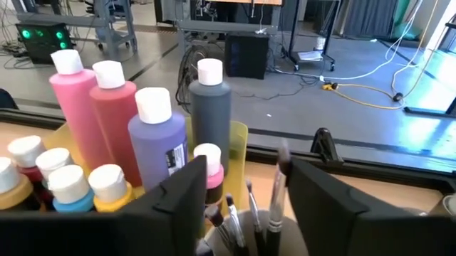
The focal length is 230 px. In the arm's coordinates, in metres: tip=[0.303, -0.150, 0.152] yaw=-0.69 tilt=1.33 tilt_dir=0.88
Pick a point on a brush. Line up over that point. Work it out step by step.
Brush: pixel (254, 208)
Going straight down, the gripper lands at: (243, 245)
Gap right in the image ≈ 0.008 m
Gap up in the image ≈ 0.019 m
Image right, in the arm's axes = (cos(yaw), sin(yaw)) = (cos(-0.69), sin(-0.69)) = (0.771, -0.637)
Image up, in the arm's axes = (-sin(yaw), cos(yaw)) = (0.637, 0.771)
Move = gap right * image right + gap up * image up = 0.008 * (0.771, -0.637) + 0.019 * (0.637, 0.771) = (0.018, 0.010) m
New position = tip + move = (0.303, -0.150) + (0.018, 0.010) = (0.321, -0.140) m
Length of the move = sqrt(0.018^2 + 0.010^2) = 0.021 m
Lined up already (within 0.02 m)? 0.021 >= 0.02, so no
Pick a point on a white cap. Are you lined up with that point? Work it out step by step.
White cap: pixel (152, 98)
Going straight down, the gripper lands at: (243, 245)
Gap right in the image ≈ -0.071 m
Gap up in the image ≈ 0.087 m
Image right, in the arm's axes = (cos(yaw), sin(yaw)) = (cos(-0.69), sin(-0.69)) = (0.771, -0.637)
Image up, in the arm's axes = (-sin(yaw), cos(yaw)) = (0.637, 0.771)
Move = gap right * image right + gap up * image up = -0.071 * (0.771, -0.637) + 0.087 * (0.637, 0.771) = (0.001, 0.112) m
New position = tip + move = (0.303, -0.150) + (0.001, 0.112) = (0.304, -0.038) m
Length of the move = sqrt(0.001^2 + 0.112^2) = 0.112 m
Lined up (within 0.02 m)? 0.112 >= 0.02, so no
